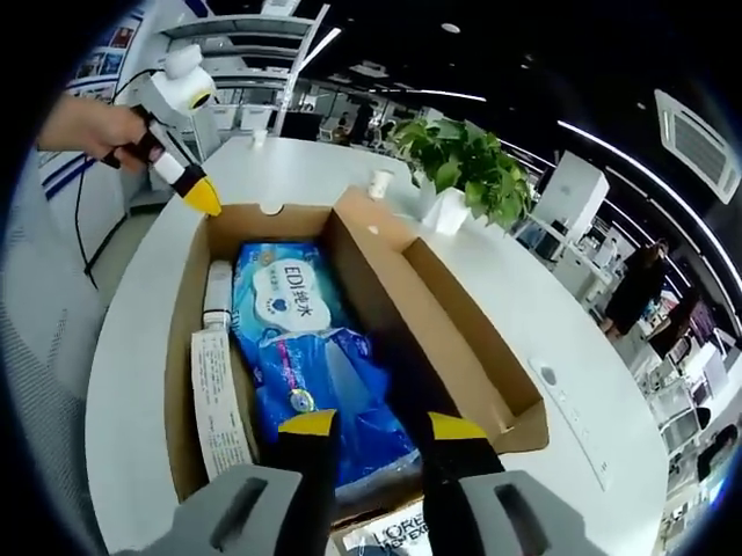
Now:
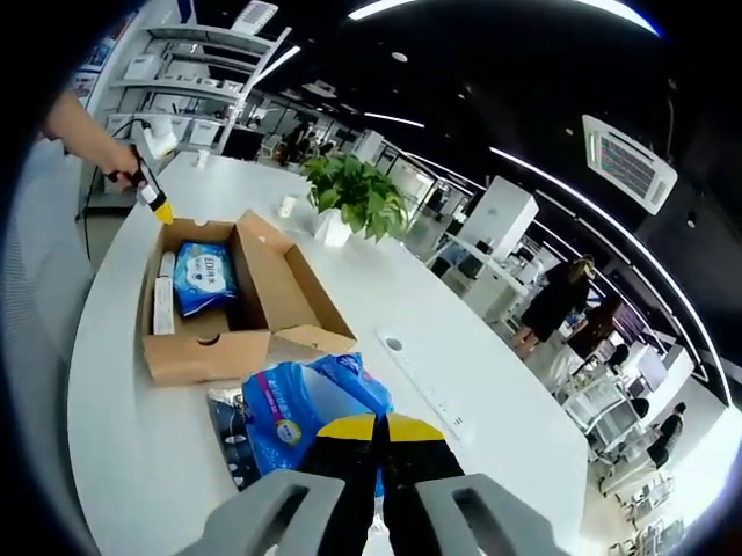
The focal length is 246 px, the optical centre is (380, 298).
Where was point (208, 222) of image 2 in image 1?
[283, 208]
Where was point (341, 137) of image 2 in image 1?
[399, 116]
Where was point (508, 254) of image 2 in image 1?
[582, 235]
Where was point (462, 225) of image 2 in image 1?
[535, 203]
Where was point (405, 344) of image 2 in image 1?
[557, 375]
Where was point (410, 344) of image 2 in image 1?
[561, 374]
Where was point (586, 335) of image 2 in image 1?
[667, 335]
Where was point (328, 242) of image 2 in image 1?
[440, 230]
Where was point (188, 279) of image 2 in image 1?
[260, 312]
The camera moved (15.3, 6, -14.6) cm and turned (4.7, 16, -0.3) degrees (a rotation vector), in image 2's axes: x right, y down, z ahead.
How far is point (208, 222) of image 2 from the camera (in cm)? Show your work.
In image 1: (283, 208)
Lens distortion: too large to triangulate
Depth by eye ~ 36.7 cm
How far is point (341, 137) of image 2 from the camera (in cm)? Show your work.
In image 1: (399, 116)
Lens distortion: too large to triangulate
Depth by eye ~ 575.8 cm
